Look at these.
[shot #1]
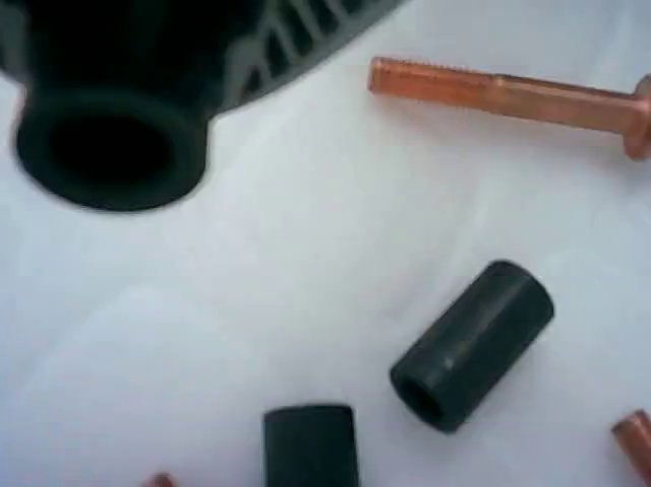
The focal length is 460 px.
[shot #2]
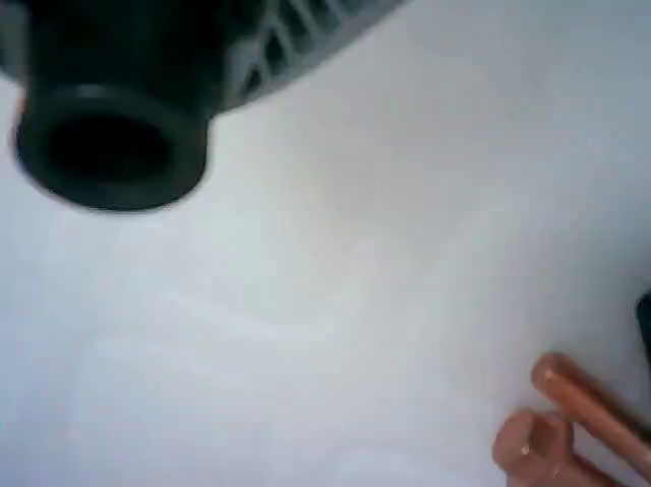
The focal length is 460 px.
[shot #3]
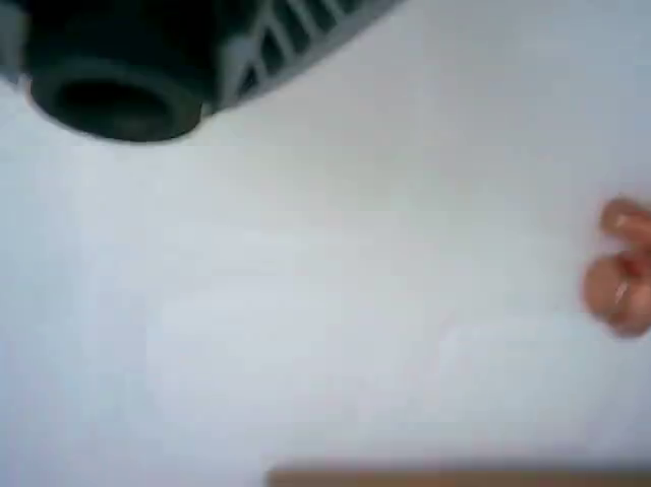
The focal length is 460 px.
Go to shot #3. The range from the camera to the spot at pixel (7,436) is 16 cm.
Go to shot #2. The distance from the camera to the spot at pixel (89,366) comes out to 18 cm.
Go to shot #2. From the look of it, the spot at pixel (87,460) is 16 cm from the camera.
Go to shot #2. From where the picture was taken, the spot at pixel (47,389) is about 17 cm away.
